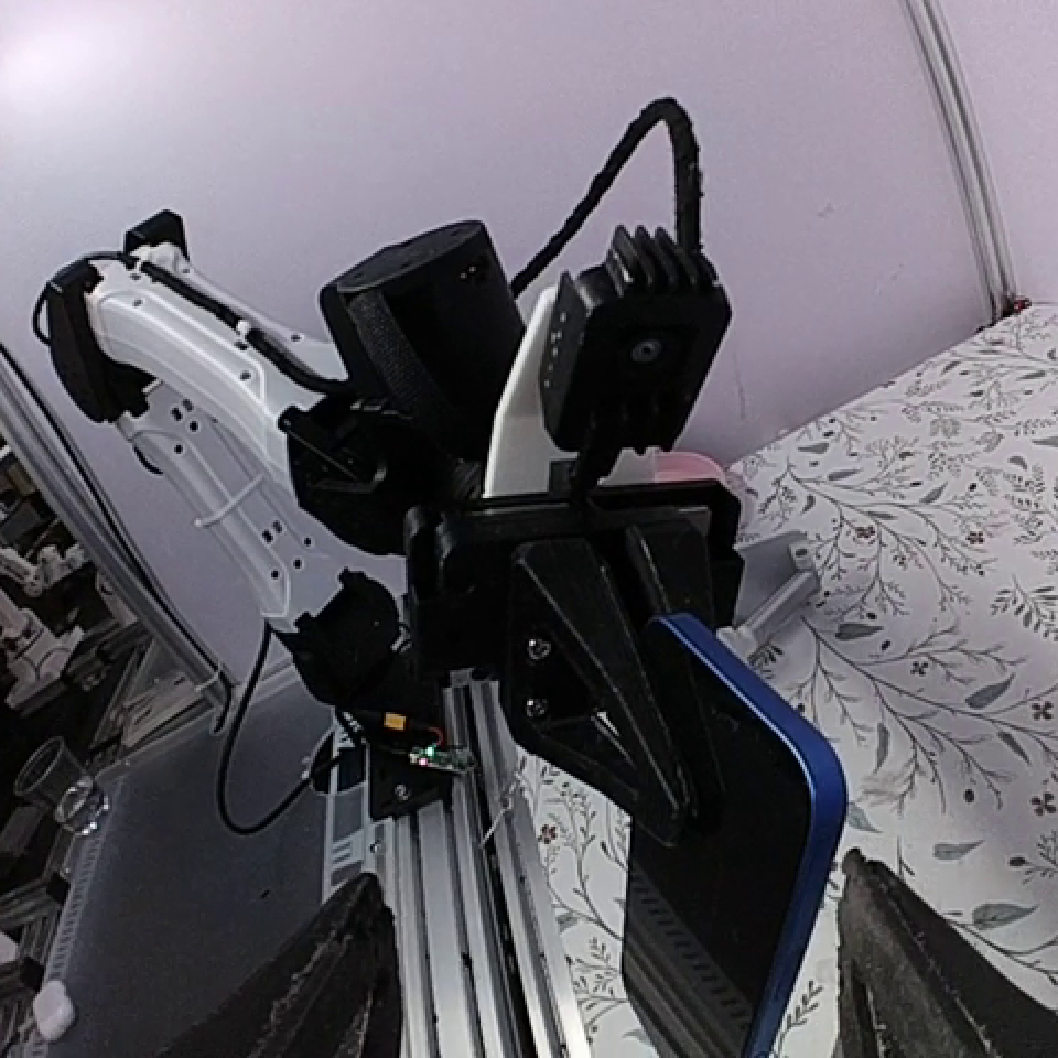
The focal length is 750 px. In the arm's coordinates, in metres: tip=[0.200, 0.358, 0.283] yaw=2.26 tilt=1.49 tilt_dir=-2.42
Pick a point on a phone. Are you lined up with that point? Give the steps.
Phone: at (724, 904)
Going straight down, the gripper lands: below the picture
Offset right in the picture: about 0.001 m
Offset up in the picture: about 0.031 m
Picture right, in the arm's axes = (cos(yaw), sin(yaw)) = (cos(2.26), sin(2.26)) = (-0.636, 0.772)
Picture up, in the arm's axes = (-sin(yaw), cos(yaw)) = (-0.772, -0.636)
Move = offset right * picture right + offset up * picture up = 0.001 * (-0.636, 0.772) + 0.031 * (-0.772, -0.636) = (-0.025, -0.019) m
Goal = tip + move = (0.200, 0.358) + (-0.025, -0.019) = (0.175, 0.339) m
Distance to move = sqrt((-0.025)^2 + (-0.019)^2) = 0.031 m
Lined up (within 0.02 m)? 0.031 >= 0.02, so no
